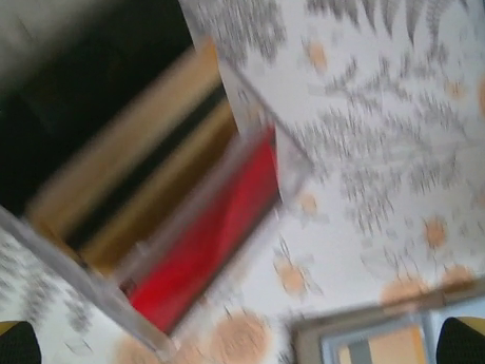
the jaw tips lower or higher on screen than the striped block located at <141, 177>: lower
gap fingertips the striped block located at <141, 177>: 3 inches
